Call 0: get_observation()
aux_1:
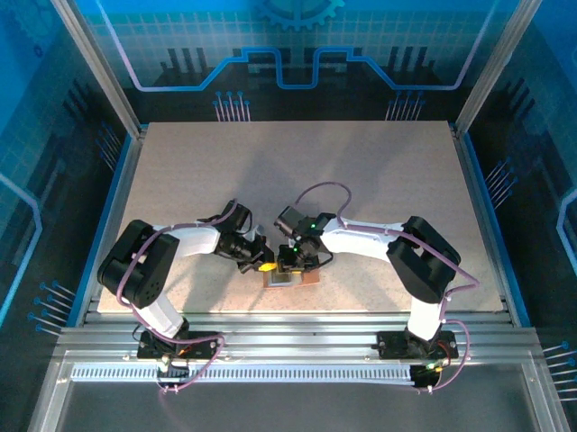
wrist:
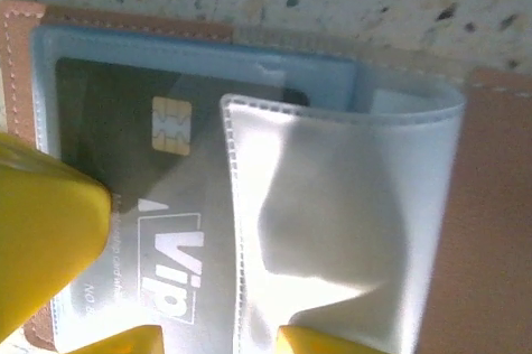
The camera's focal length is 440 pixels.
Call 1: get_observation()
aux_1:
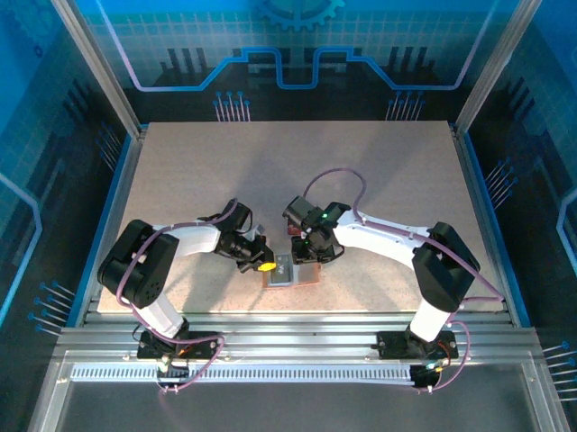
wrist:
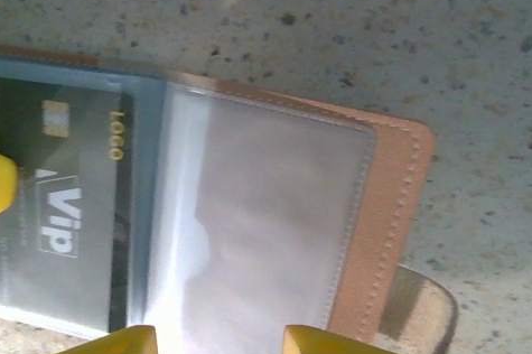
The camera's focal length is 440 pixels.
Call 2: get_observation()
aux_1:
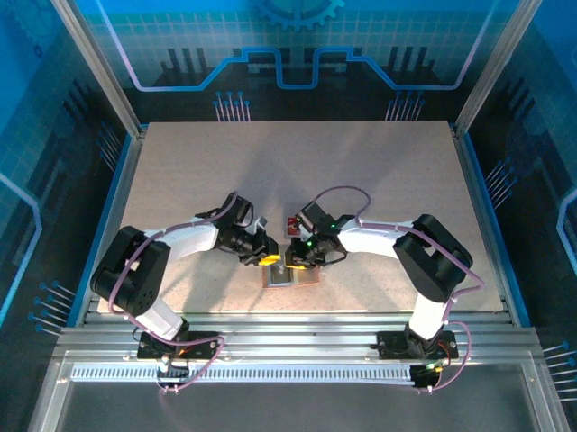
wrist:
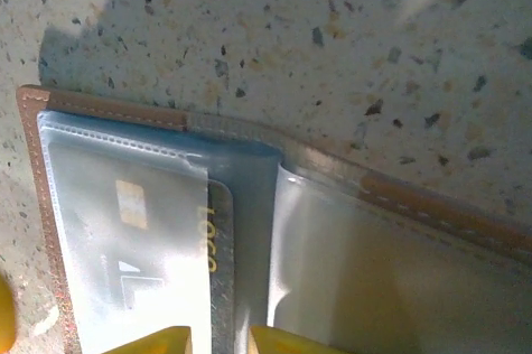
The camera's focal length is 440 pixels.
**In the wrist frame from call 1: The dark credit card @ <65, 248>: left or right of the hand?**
Left

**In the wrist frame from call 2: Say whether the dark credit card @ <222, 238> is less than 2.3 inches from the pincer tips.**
Yes

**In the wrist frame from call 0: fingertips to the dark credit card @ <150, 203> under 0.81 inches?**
No

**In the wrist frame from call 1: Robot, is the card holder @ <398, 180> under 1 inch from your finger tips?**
No

